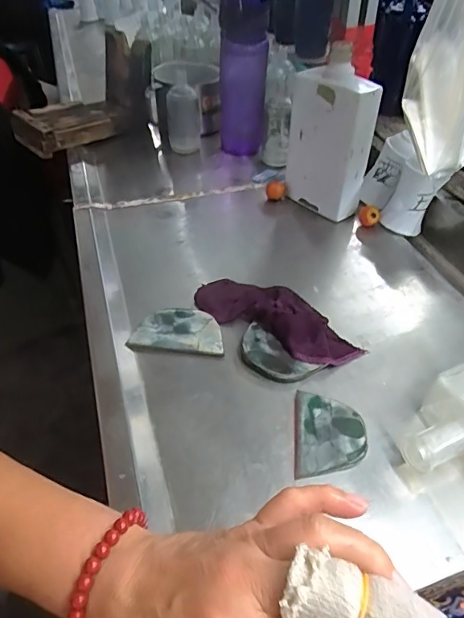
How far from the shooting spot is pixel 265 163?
2.674 feet

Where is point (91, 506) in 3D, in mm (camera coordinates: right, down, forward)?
(-78, 110, 259)

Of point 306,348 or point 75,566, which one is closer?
point 75,566

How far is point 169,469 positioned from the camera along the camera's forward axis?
37.8cm

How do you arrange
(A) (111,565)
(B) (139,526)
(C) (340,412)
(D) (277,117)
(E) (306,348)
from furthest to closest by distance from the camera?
(D) (277,117) > (E) (306,348) > (C) (340,412) > (B) (139,526) > (A) (111,565)

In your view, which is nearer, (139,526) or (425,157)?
(139,526)

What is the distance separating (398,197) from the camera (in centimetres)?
64.8

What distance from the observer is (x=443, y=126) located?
0.438 metres

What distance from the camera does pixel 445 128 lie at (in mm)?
437

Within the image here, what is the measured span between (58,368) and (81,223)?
68.5 cm

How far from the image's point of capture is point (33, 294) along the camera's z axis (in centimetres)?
145.9

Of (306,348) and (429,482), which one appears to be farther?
(306,348)

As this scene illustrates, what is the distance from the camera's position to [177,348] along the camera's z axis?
0.480 m

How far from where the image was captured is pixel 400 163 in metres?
0.645

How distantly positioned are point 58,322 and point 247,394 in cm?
120.1

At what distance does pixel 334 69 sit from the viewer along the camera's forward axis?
58.6cm

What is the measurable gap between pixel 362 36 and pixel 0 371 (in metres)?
1.125

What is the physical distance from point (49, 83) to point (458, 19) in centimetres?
176.5

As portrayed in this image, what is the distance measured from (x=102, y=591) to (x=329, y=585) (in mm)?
108

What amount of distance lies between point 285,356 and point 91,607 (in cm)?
29.1

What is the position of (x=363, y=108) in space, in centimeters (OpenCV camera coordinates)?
(15.6, -23.9, 57.4)

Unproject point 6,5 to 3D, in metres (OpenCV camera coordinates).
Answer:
(-1.065, -1.435, 2.266)

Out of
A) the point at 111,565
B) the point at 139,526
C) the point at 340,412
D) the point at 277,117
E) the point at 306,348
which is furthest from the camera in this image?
the point at 277,117
